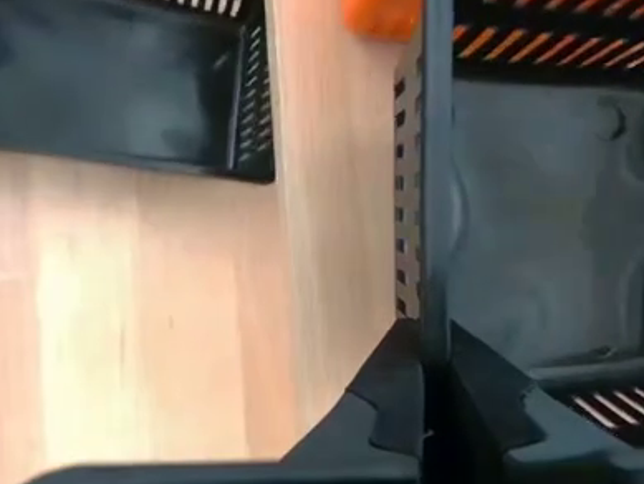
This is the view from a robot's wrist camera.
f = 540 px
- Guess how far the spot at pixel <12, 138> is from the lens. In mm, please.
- approximately 268 millimeters
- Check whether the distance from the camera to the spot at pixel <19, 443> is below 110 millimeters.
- no
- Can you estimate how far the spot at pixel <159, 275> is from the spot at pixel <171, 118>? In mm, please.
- approximately 82 millimeters
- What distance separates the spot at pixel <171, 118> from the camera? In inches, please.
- approximately 11.4 inches
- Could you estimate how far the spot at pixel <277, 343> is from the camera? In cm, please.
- approximately 29.4 centimeters
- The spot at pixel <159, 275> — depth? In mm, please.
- approximately 280 millimeters
